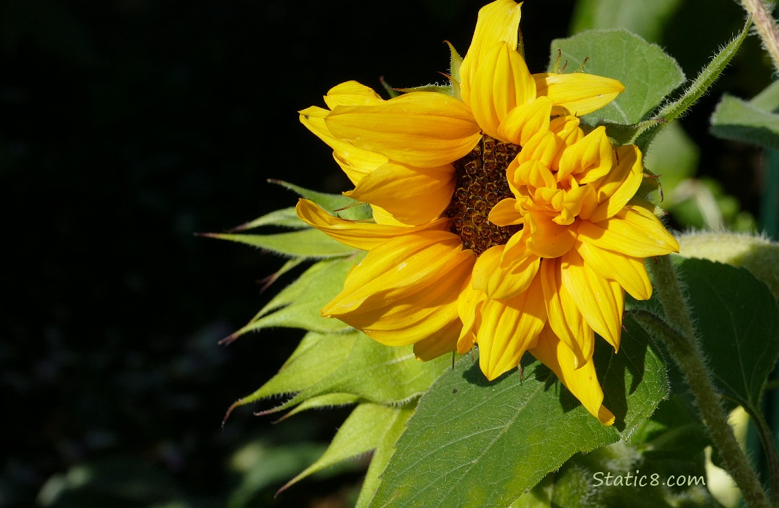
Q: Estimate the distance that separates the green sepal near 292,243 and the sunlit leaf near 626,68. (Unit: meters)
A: 0.119
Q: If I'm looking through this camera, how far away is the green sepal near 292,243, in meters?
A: 0.420
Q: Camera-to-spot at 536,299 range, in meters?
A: 0.336
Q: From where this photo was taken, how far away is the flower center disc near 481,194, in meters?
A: 0.347
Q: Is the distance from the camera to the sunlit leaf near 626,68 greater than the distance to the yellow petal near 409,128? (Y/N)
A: Y
